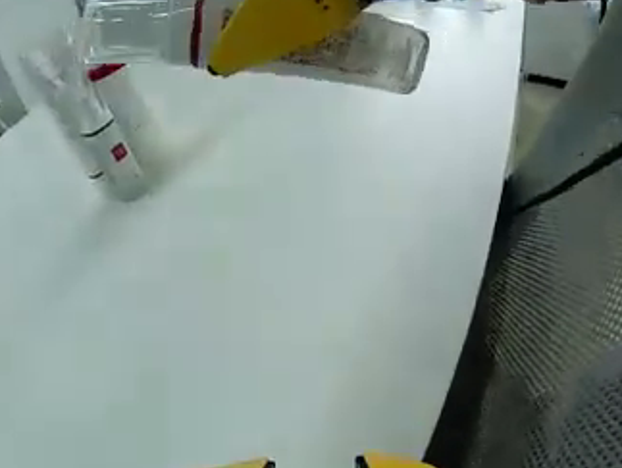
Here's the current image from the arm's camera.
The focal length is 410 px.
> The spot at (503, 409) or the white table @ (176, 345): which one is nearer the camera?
spot at (503, 409)
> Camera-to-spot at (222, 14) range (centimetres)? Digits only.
11.7
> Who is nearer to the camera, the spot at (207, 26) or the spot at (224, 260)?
spot at (207, 26)
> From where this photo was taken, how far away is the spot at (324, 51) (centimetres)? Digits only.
12.8
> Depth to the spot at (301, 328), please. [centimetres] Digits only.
22.6
